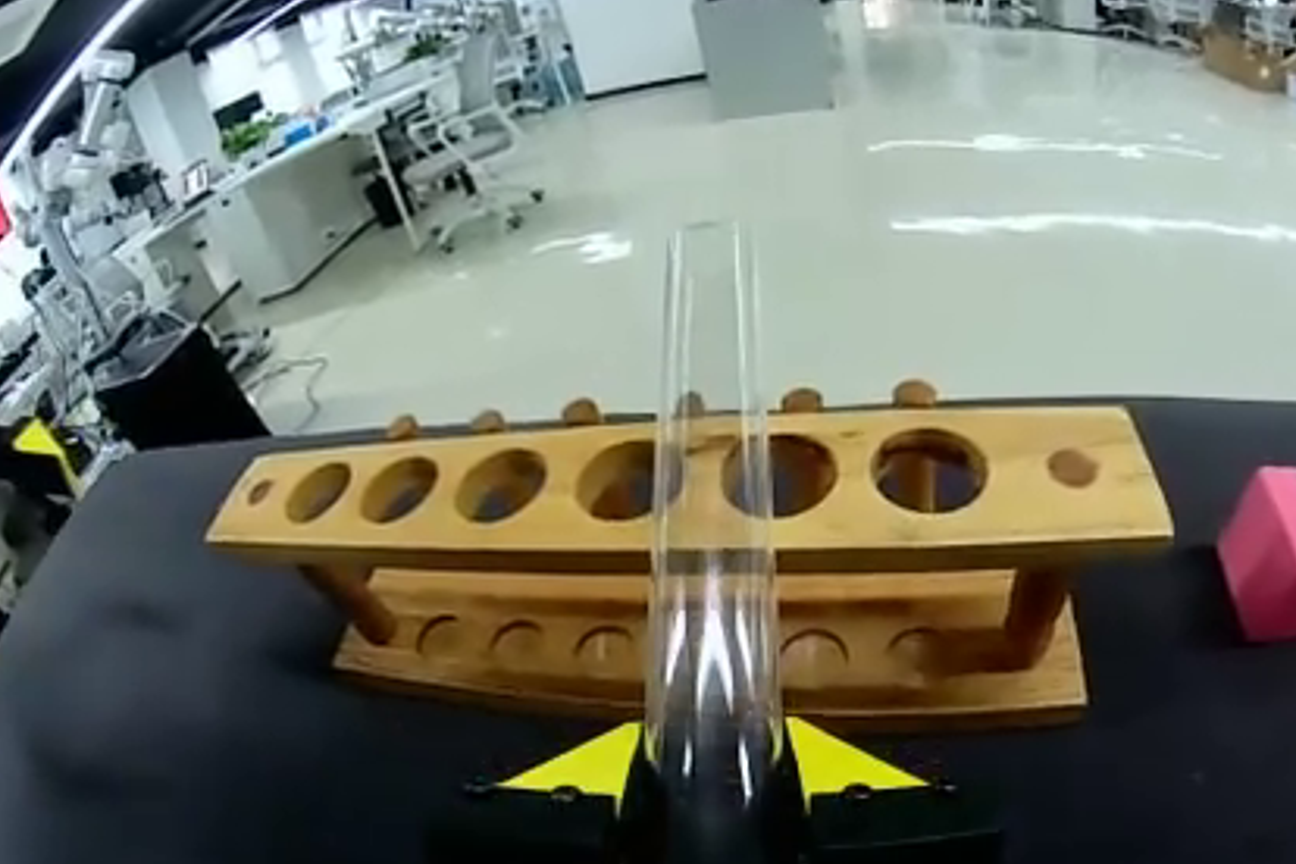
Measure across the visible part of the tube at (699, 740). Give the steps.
Physical size ≈ 2.1 cm
Endpoints: (646, 740), (781, 740)
Size in pixels = 781 − 646 = 135 px
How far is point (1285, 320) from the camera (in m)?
1.460
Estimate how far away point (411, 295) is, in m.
2.389
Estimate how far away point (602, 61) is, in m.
4.011
